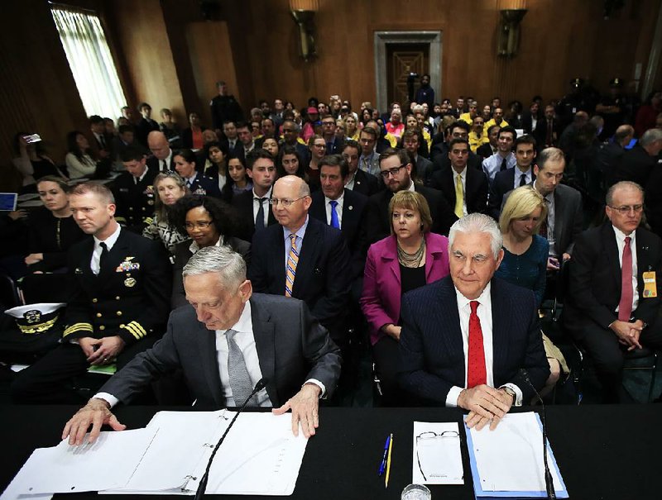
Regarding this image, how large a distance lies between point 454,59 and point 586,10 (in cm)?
367

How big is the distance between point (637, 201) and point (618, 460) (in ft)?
6.18

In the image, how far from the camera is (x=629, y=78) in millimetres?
10930

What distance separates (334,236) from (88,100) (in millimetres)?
8893

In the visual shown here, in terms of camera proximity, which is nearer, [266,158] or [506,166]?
[266,158]

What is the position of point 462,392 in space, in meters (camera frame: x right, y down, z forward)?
(0.52, 0.56, 1.54)

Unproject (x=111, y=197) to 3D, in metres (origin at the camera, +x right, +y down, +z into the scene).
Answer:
(-1.53, -0.36, 2.72)

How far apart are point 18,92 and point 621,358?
8959mm

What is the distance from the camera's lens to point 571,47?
11367mm

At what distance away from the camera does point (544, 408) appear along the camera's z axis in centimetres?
142

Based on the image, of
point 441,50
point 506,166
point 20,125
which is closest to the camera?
point 506,166

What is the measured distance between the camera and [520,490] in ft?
3.76

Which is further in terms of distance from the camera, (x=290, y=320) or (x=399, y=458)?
(x=290, y=320)

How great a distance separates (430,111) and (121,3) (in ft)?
27.4

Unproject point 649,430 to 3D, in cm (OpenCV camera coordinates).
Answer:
(107, 61, 131)

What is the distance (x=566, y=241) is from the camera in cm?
348

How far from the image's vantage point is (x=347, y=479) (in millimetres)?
1233

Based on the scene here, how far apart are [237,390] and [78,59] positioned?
9763 millimetres

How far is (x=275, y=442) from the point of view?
139 cm

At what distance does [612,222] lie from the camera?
260cm

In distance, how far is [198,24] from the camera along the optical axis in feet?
34.4

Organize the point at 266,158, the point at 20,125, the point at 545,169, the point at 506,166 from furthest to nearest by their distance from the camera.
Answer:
1. the point at 20,125
2. the point at 506,166
3. the point at 266,158
4. the point at 545,169

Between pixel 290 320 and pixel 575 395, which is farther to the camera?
pixel 575 395
